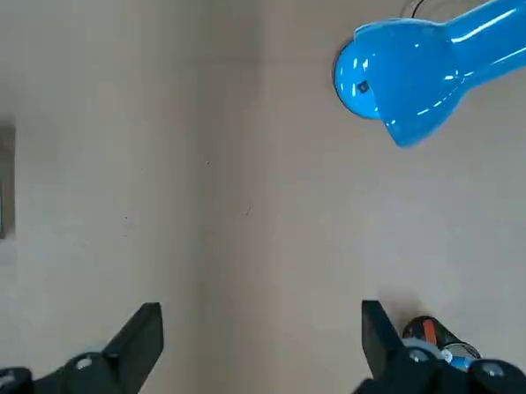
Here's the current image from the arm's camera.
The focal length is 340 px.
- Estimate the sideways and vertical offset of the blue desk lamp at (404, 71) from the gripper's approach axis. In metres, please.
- You'd move 0.097 metres to the right and 0.125 metres up.
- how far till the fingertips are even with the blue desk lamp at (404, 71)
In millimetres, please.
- 109 millimetres from the fingertips.
